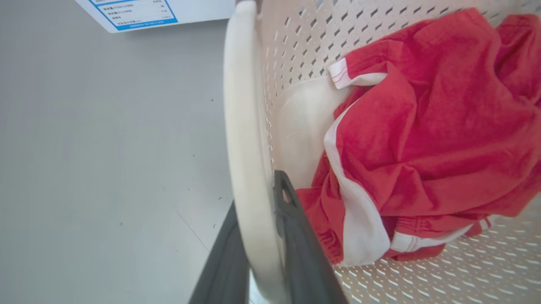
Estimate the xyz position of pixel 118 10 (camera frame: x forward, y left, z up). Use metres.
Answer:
(0.204, 0.154, 0.140)

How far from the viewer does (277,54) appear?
0.534 ft

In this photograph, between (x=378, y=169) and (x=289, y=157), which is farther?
(x=289, y=157)

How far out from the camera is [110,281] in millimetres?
213

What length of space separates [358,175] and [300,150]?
2.53 inches

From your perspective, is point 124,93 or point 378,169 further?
point 124,93

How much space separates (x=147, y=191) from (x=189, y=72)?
14.4 cm

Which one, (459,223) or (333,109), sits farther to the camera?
(333,109)

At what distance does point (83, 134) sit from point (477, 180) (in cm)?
38.0

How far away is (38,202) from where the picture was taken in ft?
0.744

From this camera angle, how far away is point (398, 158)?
16.5cm

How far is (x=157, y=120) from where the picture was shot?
237 mm

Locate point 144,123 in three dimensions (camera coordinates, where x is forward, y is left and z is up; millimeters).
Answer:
(237, 144, 26)

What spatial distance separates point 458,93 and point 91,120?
365mm

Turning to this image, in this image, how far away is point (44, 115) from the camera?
242 millimetres

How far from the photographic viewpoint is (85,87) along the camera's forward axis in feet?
0.798

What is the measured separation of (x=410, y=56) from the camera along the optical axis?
175mm

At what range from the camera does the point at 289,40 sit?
16.2cm

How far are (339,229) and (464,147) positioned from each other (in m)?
0.111

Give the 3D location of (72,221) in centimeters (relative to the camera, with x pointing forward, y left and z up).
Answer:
(22.2, 22.1, -8.5)

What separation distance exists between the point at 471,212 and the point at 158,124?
30.0cm
